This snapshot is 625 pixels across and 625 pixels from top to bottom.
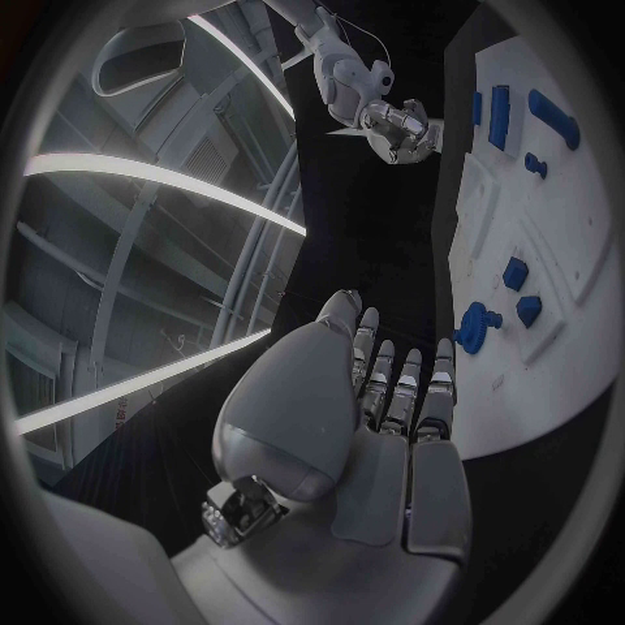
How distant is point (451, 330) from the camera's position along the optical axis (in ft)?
0.845
